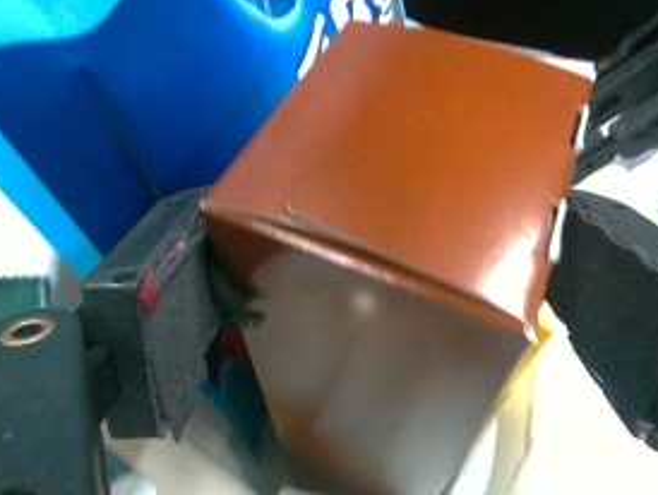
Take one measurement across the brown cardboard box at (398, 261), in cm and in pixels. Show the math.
Real size ≈ 4.8 cm
Edges: (207, 213), (542, 297)
Size in pixels = √((542 - 207)² + (297 - 213)²) = 345 px
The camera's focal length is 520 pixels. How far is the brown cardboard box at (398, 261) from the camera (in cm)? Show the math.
Depth = focal length · real size / size in pixels = 520 · 4.8 / 345 = 7.2 cm
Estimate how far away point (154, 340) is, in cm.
6.9
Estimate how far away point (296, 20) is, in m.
0.142
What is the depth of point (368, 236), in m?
0.072
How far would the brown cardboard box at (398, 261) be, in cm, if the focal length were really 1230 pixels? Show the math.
Depth = focal length · real size / size in pixels = 1230 · 4.8 / 345 = 17.1 cm
